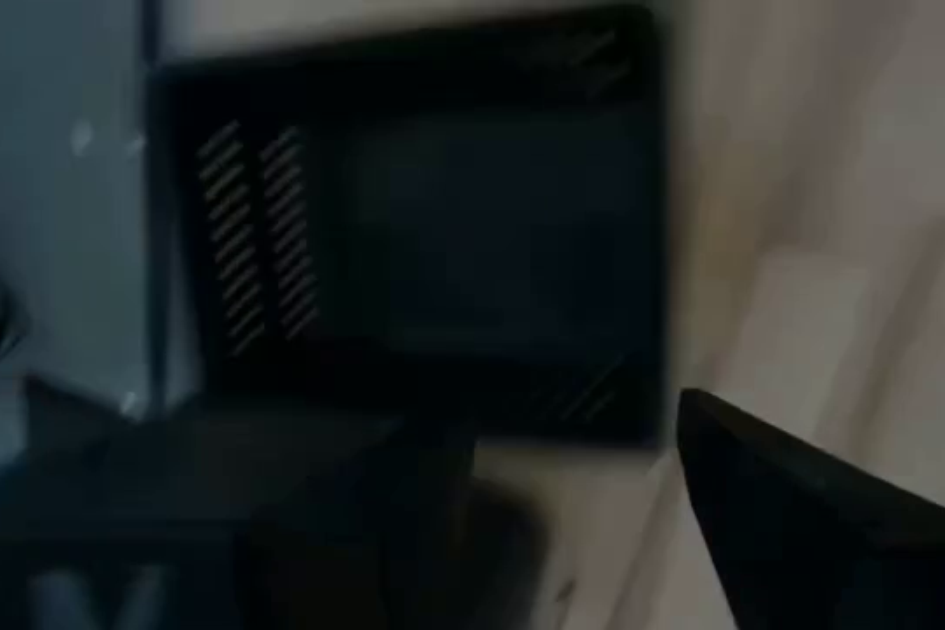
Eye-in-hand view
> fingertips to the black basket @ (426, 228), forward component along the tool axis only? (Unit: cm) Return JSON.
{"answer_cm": 16.3}
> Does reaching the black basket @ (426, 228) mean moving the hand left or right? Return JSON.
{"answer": "left"}
